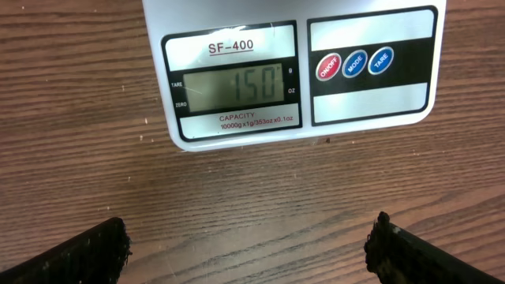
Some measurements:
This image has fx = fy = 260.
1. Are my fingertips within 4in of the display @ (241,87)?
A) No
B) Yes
B) Yes
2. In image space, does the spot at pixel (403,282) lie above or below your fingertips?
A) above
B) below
B) below
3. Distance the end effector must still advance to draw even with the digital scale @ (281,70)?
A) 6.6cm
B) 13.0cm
A) 6.6cm
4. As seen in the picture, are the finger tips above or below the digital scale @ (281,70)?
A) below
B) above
A) below
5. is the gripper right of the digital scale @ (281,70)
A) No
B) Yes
A) No
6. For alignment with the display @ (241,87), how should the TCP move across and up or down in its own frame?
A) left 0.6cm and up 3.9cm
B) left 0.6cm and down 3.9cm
A) left 0.6cm and up 3.9cm
